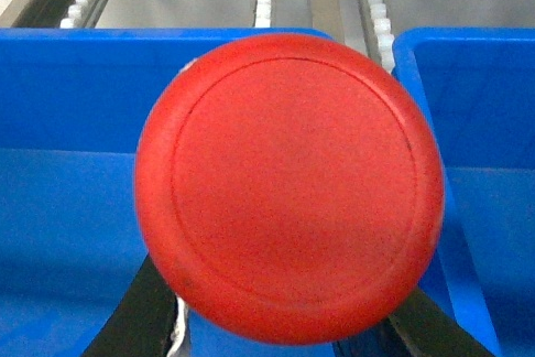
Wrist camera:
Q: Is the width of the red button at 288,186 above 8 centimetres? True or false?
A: False
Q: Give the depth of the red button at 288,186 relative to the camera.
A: About 0.062 metres
